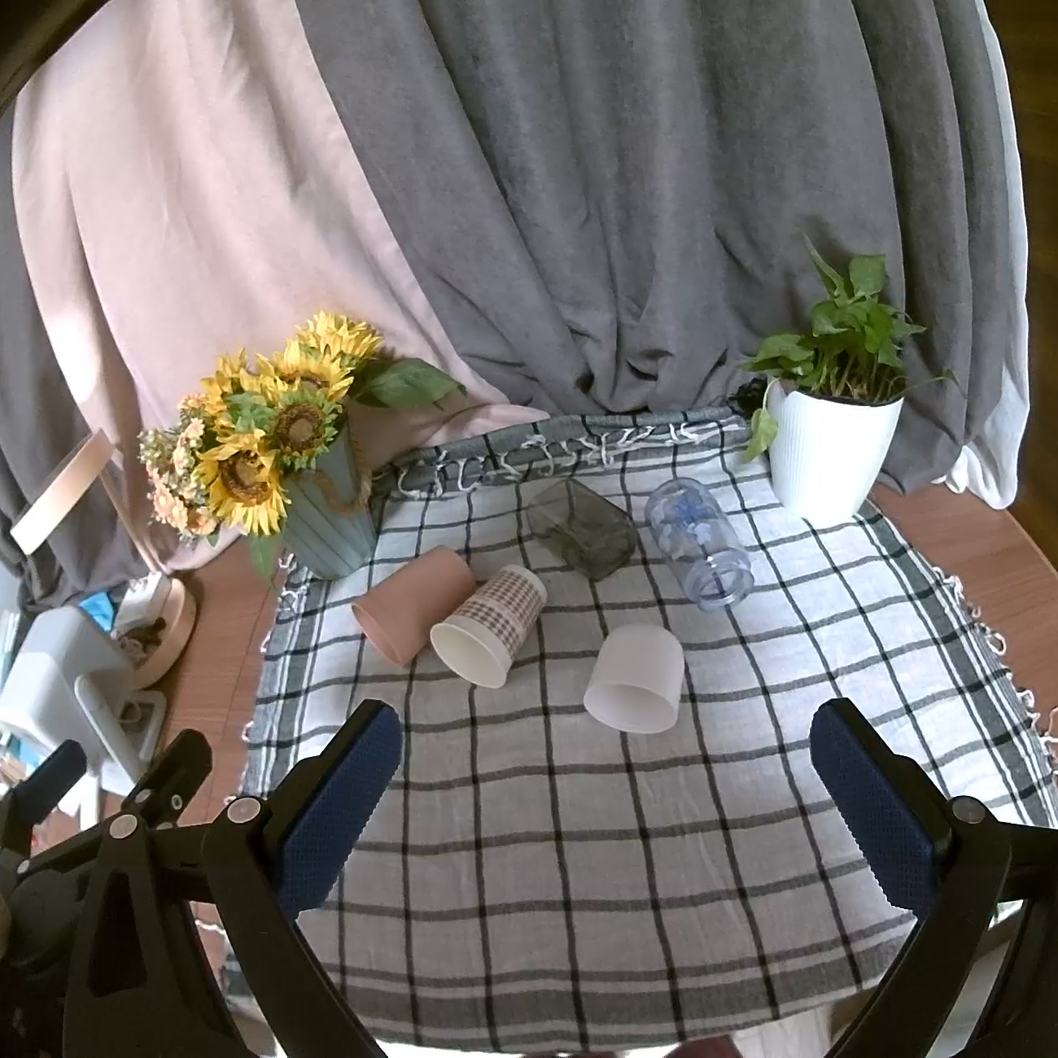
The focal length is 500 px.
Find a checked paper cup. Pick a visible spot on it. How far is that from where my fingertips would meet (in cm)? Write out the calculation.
Where the fingertips would meet: pixel (609, 697), depth ≈ 12.9 cm
Checked paper cup: pixel (490, 625), depth ≈ 38.4 cm
Forward = object depth − fingertip depth = 38.4 − 12.9 = 25.5 cm
Right of the fingertips ≈ -9.1 cm
Down from the fingertips ≈ 1.5 cm
Total distance = √(forward² + right² + down²) = √(25.5² + (-9.1)² + 1.5²) = 27.1 cm
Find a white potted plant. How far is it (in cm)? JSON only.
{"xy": [834, 448], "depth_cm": 42.7}
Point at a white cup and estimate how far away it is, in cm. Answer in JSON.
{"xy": [636, 676], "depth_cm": 33.3}
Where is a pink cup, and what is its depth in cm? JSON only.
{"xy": [415, 603], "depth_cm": 41.6}
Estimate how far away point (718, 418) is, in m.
0.61
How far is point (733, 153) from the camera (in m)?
0.38
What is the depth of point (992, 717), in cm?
32.0
